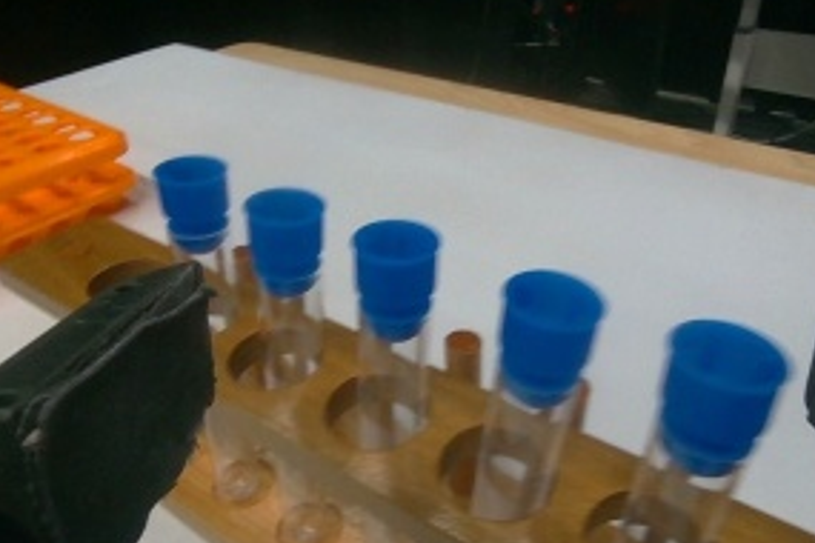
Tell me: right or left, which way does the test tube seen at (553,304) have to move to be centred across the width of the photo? left
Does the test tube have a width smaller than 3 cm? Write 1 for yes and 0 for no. 1
